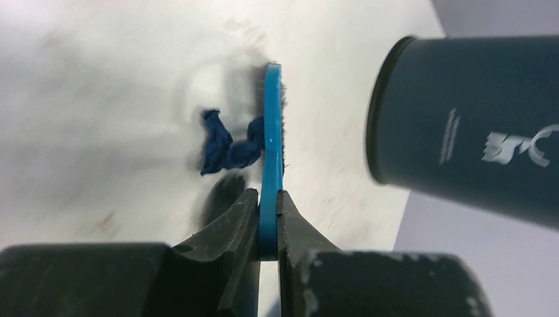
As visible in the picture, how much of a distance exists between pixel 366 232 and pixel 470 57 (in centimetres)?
28.7

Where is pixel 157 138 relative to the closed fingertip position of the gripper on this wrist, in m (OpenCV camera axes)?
(-0.069, -0.031, 0.025)

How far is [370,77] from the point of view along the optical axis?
0.358m

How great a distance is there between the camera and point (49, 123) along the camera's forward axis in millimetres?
134

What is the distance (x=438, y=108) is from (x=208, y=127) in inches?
10.43

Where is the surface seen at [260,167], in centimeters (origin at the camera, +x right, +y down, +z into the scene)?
(-1.5, 0.5, 24.8)

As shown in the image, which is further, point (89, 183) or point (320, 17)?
point (320, 17)

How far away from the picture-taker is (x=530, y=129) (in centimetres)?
27.0

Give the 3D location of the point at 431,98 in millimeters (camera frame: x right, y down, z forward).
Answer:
(178, -74, 328)

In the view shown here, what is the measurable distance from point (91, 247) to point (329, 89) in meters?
0.289

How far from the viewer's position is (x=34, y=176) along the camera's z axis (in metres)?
0.134

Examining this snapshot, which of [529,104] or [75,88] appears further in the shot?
[529,104]

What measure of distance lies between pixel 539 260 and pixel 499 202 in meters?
0.325

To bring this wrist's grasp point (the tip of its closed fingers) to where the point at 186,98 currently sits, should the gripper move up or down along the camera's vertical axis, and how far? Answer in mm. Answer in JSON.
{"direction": "up", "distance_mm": 57}

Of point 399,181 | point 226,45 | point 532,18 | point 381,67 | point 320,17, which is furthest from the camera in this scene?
point 532,18

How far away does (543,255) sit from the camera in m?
0.503

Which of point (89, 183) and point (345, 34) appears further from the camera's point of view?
point (345, 34)

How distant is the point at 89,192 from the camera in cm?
15.3

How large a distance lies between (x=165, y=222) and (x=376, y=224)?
398mm

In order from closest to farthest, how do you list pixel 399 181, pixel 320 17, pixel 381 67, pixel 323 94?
1. pixel 320 17
2. pixel 323 94
3. pixel 381 67
4. pixel 399 181

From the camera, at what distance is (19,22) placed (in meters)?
0.119

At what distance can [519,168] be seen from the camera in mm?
281

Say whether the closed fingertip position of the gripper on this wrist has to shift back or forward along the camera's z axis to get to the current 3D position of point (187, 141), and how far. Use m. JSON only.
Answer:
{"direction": "forward", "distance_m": 0.040}

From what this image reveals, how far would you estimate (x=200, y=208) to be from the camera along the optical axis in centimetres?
21.1

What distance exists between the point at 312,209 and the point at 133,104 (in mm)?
226

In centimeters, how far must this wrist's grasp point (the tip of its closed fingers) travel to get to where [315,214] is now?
19.7

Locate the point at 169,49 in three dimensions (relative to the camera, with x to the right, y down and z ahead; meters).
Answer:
(-0.064, -0.066, 0.167)
